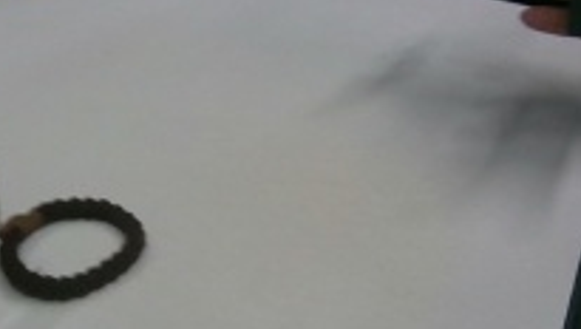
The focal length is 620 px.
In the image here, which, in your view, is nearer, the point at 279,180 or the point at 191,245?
the point at 191,245

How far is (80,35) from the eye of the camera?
437 mm

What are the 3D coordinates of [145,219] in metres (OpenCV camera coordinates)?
(-0.068, 0.026, 0.281)

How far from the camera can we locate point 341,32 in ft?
1.617

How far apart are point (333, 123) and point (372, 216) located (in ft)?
0.288

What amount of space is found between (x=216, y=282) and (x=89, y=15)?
0.294 m

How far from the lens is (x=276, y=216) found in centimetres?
29.6

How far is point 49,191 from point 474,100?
277mm

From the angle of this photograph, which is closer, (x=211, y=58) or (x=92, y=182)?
(x=92, y=182)

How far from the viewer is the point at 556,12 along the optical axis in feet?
1.288

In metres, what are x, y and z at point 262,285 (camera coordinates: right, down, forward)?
(-0.012, 0.051, 0.258)

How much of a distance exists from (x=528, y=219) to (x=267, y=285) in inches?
5.67

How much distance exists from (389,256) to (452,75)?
20.6cm

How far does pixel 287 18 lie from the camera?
1.660 ft

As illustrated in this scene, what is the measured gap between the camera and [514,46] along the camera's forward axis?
1.668 ft

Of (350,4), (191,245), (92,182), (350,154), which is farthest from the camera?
(350,4)

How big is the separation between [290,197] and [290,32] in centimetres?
20.6

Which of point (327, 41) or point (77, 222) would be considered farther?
point (327, 41)

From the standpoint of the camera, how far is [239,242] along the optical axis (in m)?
0.278

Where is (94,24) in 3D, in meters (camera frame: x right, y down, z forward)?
(-0.146, -0.104, 0.455)

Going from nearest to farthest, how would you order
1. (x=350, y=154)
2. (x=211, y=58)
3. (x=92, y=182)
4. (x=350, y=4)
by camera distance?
(x=92, y=182)
(x=350, y=154)
(x=211, y=58)
(x=350, y=4)

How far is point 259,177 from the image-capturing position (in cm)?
32.2

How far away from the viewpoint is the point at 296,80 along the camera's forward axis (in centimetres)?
41.8
